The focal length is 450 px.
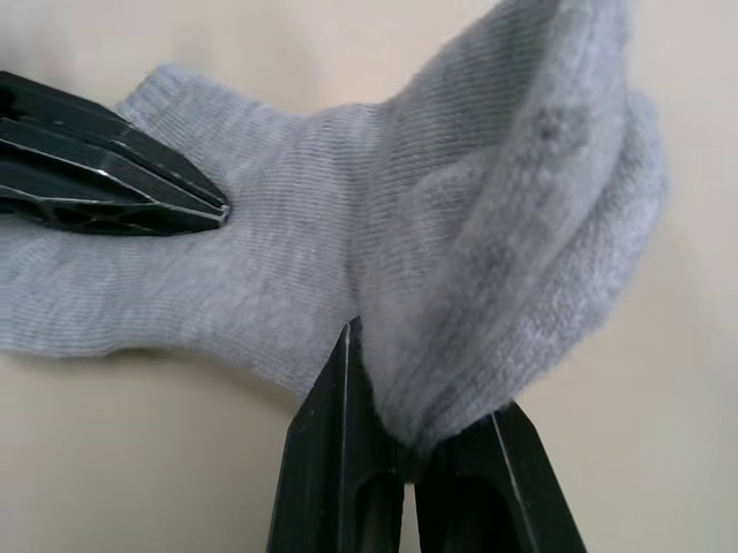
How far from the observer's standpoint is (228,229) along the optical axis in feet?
0.40

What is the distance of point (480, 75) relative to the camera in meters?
0.07

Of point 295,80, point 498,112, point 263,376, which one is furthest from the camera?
point 295,80

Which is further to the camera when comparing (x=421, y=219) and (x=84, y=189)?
(x=84, y=189)

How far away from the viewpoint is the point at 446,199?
6.7cm

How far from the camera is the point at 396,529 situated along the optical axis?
5.9 centimetres

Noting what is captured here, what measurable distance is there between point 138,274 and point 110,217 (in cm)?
1.7

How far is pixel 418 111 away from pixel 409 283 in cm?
3.1

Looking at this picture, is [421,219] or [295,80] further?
[295,80]

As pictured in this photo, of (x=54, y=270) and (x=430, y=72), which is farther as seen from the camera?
(x=54, y=270)

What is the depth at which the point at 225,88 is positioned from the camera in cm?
13.8

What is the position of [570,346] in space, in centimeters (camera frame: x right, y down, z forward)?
(2.6, 1.0, 5.8)

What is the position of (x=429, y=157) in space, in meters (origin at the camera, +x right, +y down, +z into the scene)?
(0.010, -0.019, 0.075)

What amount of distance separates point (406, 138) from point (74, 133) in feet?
0.29

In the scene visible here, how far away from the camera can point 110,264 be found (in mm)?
122

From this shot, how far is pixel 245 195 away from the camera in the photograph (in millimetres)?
124

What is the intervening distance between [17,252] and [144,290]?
0.137 ft

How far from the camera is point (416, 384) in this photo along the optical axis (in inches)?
2.37

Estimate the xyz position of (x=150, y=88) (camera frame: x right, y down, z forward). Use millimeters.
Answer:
(-67, -56, 137)

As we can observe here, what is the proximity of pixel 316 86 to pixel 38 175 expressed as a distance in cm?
8.8

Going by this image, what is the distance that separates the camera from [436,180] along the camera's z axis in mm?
70

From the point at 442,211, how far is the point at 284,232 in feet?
0.18

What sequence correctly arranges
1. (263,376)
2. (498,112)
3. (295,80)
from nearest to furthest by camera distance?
(498,112) < (263,376) < (295,80)
